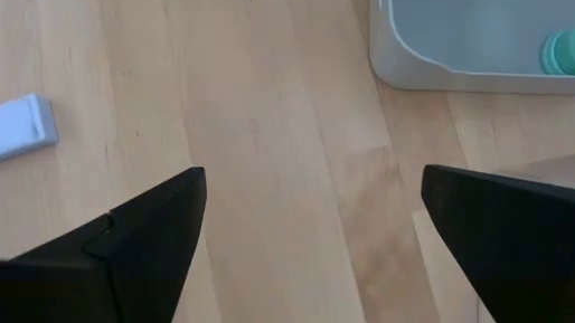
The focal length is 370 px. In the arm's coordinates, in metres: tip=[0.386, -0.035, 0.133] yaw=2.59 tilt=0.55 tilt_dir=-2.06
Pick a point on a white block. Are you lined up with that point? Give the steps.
White block: at (9, 129)
Where the gripper would land: (307, 190)
Offset right in the picture ≈ -0.204 m
Offset up in the picture ≈ 0.039 m
Picture right, in the arm's axes = (cos(yaw), sin(yaw)) = (cos(2.59), sin(2.59)) = (-0.852, 0.524)
Picture up, in the arm's axes = (-sin(yaw), cos(yaw)) = (-0.524, -0.852)
Move = offset right × picture right + offset up × picture up = -0.204 × (-0.852, 0.524) + 0.039 × (-0.524, -0.852) = (0.153, -0.140) m
Target = tip + move = (0.386, -0.035) + (0.153, -0.140) = (0.539, -0.175) m
Distance to move = √(0.153² + (-0.140)²) = 0.207 m
Lined up (within 0.02 m)? 0.207 ≥ 0.02, so no
